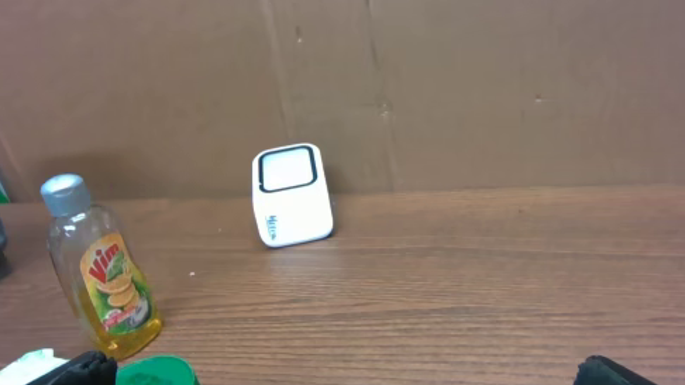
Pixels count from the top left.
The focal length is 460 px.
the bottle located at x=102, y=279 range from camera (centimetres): 38.0
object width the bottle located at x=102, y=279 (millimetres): 63
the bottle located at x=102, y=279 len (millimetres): 165
